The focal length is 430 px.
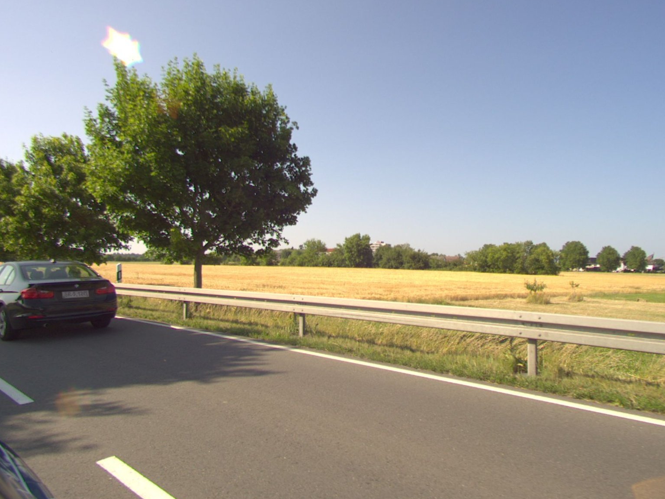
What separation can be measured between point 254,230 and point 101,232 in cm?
1421

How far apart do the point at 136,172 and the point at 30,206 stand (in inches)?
574

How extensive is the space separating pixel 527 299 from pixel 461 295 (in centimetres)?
557

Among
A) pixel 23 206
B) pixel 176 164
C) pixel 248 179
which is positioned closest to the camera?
pixel 176 164

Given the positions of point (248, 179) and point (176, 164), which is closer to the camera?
point (176, 164)

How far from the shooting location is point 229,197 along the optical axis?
44.1ft

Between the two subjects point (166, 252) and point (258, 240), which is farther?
point (166, 252)

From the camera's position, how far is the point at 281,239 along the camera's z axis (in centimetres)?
1530

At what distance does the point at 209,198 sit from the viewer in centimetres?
1571

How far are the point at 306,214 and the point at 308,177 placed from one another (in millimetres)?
2020

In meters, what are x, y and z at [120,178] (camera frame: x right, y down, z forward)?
(-5.96, -1.96, 12.51)

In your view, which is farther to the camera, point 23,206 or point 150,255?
point 23,206

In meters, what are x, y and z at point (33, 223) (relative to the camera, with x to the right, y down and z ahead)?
(-18.03, -1.51, 26.99)

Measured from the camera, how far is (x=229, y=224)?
13.9m

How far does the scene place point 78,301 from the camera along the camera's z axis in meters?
7.00

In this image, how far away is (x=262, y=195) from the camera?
14.3m

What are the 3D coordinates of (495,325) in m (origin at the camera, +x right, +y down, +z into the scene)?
(9.07, 4.11, 23.70)

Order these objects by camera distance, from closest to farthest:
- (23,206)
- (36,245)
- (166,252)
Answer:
(166,252) < (23,206) < (36,245)

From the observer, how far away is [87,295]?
6.86 metres

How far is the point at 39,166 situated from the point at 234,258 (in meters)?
14.9

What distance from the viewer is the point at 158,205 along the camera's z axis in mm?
15539

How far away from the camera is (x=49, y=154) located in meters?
25.0

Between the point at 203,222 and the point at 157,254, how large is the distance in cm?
456
